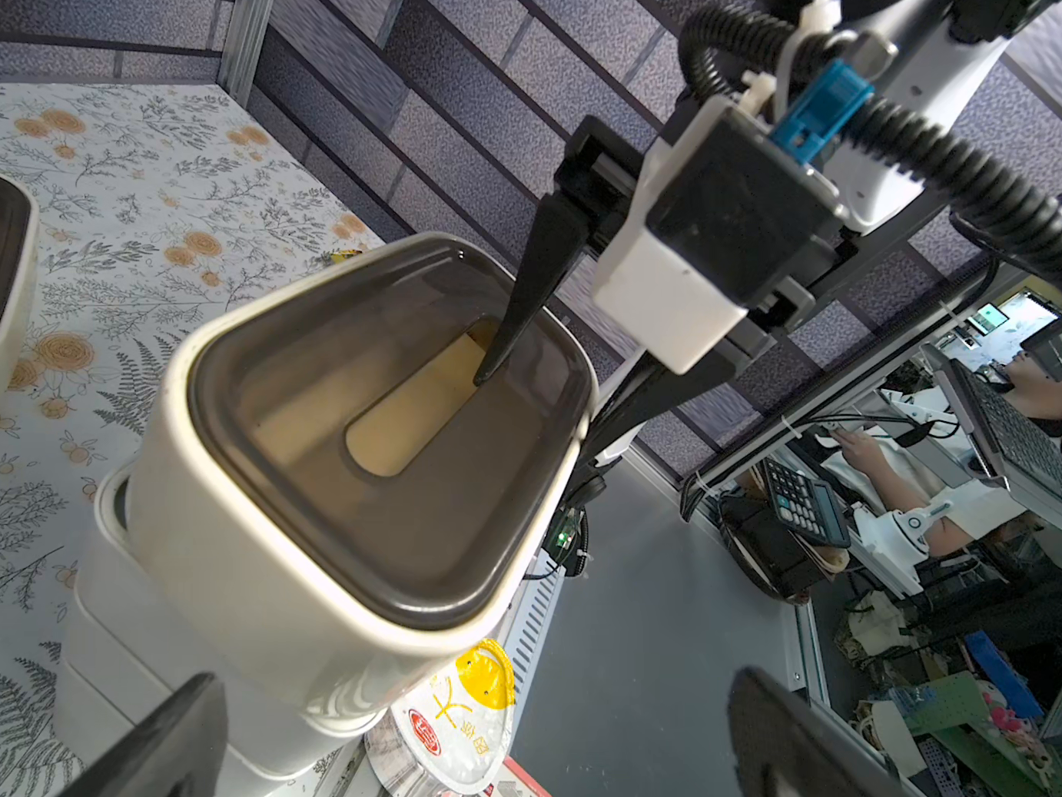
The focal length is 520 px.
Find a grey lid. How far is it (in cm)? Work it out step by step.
Position in the image: (414, 534)
Endpoints: (289, 301), (526, 527)
Span in the image = √((526 − 289)² + (527 − 301)²) = 327 px
True span ≈ 10.5 cm
Depth = focal length × true span / span in the image = 520 × 10.5 / 327 = 16.7 cm
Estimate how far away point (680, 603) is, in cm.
69.7
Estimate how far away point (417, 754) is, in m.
0.313
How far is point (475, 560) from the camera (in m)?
0.155
